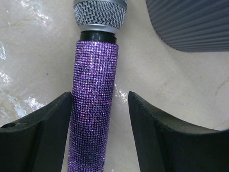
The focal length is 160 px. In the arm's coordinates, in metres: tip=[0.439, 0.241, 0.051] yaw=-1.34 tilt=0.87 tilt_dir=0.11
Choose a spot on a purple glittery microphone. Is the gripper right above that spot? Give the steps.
Purple glittery microphone: at (93, 98)
Where the gripper would land: (99, 95)
Gap right in the picture ~ -0.008 m
Gap up in the picture ~ -0.001 m
Picture right, in the arm's axes = (cos(yaw), sin(yaw)) = (cos(-1.34), sin(-1.34)) = (0.229, -0.973)
Picture up, in the arm's axes = (-sin(yaw), cos(yaw)) = (0.973, 0.229)
Move = gap right * picture right + gap up * picture up = -0.008 * (0.229, -0.973) + (-0.001) * (0.973, 0.229) = (-0.003, 0.008) m
New position = tip + move = (0.439, 0.241) + (-0.003, 0.008) = (0.436, 0.249) m
Distance to move = sqrt((-0.003)**2 + 0.008**2) = 0.009 m
Lined up (within 0.02 m)? 0.009 < 0.02, so yes
